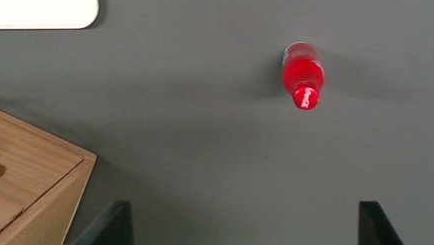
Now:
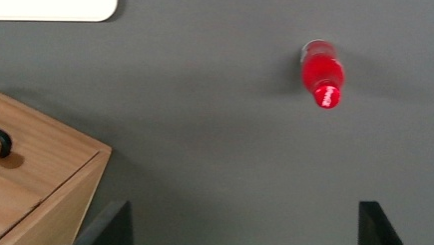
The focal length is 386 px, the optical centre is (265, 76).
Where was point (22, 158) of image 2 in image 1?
[3, 168]
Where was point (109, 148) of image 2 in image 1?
[93, 155]
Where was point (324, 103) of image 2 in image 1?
[303, 104]
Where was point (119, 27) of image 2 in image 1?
[101, 34]
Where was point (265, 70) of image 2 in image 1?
[248, 73]
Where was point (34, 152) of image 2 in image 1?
[16, 161]
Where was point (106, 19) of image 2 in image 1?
[87, 26]
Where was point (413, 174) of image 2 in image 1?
[398, 173]
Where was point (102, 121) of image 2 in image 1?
[86, 128]
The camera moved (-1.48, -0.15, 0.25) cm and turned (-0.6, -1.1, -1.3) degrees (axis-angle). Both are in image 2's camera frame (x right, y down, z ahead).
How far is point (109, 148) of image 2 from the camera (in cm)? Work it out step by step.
Match in image 1: (93, 155)
Lens distortion: small
Without the rotation = (93, 155) rotated by (0.6, 1.1, 1.3) degrees = (100, 146)
Shift in x = 100 - 109 = -9 px, too small to triangulate
Depth ≈ 65.1 cm
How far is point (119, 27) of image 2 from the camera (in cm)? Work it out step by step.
Match in image 1: (101, 34)
Lens distortion: small
Without the rotation = (101, 34) rotated by (0.6, 1.1, 1.3) degrees = (111, 27)
Shift in x = 111 - 119 = -8 px, too small to triangulate
Depth ≈ 59.5 cm
